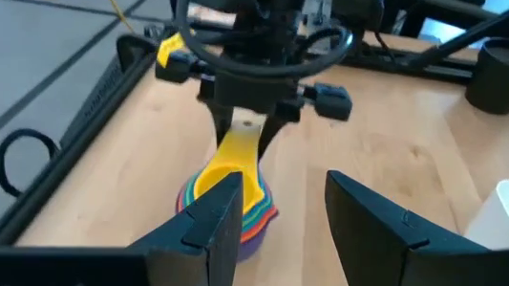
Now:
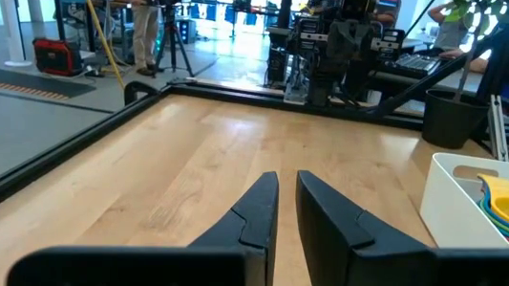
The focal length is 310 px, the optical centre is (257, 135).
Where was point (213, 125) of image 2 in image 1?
hidden
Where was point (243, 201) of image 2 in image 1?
on the gripper
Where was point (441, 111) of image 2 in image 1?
[498, 75]
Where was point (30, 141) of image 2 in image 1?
[26, 53]
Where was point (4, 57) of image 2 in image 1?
out of view
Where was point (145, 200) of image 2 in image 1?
hidden
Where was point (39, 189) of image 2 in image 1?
[46, 228]
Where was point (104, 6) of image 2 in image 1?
out of view
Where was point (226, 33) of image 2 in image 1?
out of view
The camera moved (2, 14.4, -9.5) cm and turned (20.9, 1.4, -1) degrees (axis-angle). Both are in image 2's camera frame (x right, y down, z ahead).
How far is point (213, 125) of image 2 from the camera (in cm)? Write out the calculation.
In image 1: hidden, so can't triangulate
Depth by eye: about 61.1 cm
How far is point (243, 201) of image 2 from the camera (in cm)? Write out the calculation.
In image 1: it moves with the camera, so can't triangulate
Depth by eye: about 8.1 cm
